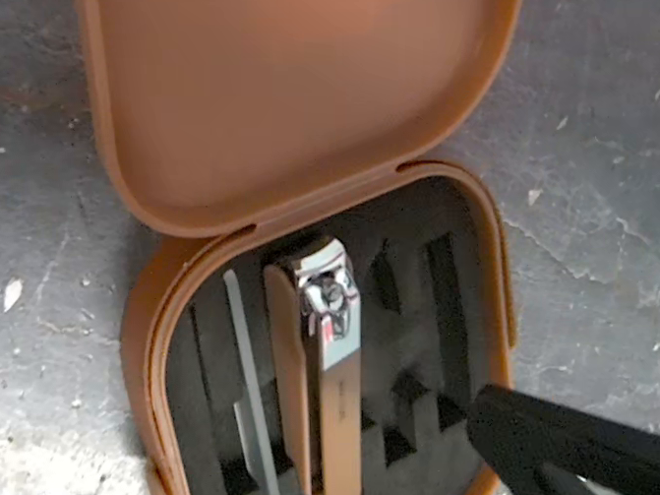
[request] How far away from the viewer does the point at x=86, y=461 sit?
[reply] 159 mm.
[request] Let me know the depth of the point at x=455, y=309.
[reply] 203 mm.
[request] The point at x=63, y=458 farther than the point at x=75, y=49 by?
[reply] 21 mm.
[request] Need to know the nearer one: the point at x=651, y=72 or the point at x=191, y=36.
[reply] The point at x=191, y=36.
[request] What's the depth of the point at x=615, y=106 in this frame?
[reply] 248 mm.
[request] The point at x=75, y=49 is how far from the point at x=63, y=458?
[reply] 91 mm.
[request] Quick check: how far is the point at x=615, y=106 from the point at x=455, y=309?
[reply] 97 mm.
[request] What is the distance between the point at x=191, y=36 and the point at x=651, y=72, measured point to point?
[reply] 192 mm.
